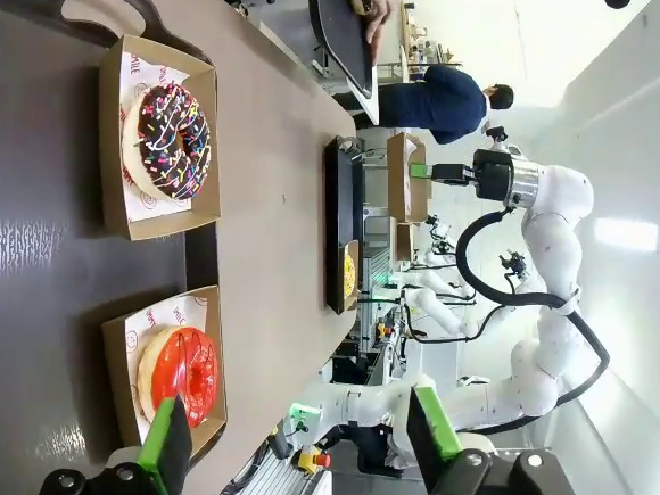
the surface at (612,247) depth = 252 cm
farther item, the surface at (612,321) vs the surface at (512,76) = the surface at (512,76)
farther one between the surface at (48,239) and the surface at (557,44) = the surface at (557,44)
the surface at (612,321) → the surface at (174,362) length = 305 cm
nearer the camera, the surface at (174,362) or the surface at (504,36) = the surface at (174,362)
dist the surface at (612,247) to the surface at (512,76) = 218 cm
